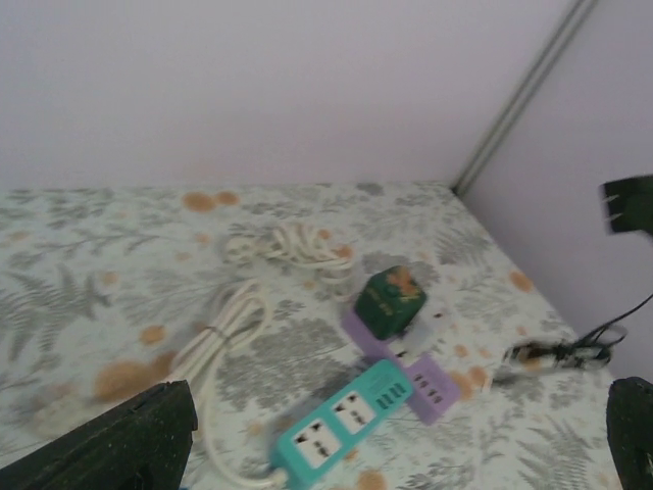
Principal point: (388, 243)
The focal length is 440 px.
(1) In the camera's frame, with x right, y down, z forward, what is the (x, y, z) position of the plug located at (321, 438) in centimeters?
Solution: (-6.0, 17.5, 39.6)
